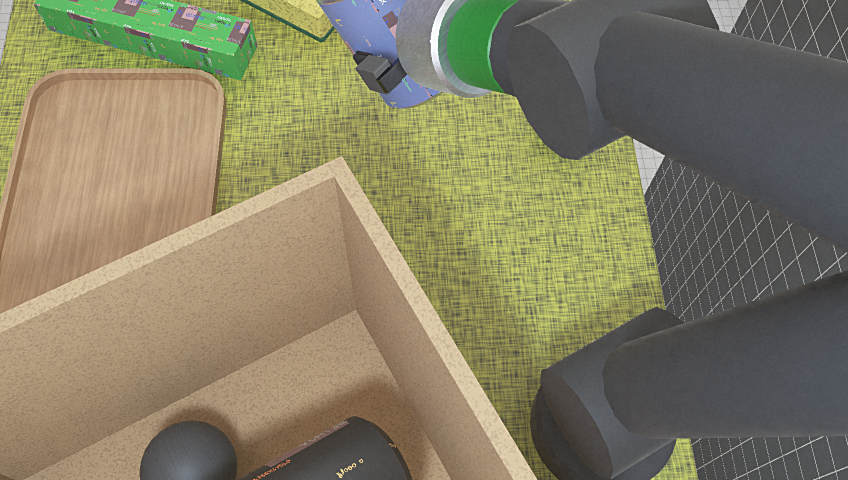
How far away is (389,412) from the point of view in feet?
2.10

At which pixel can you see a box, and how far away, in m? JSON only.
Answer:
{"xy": [158, 31], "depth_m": 0.752}

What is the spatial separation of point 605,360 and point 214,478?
274mm

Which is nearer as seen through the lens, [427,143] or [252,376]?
[252,376]

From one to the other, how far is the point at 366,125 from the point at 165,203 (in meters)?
0.19

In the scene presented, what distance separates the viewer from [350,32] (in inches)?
23.99

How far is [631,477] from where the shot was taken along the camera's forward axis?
590 millimetres

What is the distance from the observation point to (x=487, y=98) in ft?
2.53

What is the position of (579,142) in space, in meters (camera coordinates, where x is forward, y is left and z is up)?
(0.446, -0.084, 0.052)

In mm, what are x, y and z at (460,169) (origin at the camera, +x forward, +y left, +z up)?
(738, -33, 63)

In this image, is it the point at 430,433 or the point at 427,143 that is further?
the point at 427,143

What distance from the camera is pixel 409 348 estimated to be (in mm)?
516

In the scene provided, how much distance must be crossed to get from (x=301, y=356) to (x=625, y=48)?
37.3 cm

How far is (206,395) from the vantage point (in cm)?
64.3

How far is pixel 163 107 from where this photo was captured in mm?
758

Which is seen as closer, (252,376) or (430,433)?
(430,433)

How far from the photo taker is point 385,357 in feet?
2.11

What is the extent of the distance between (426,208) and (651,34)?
13.93 inches
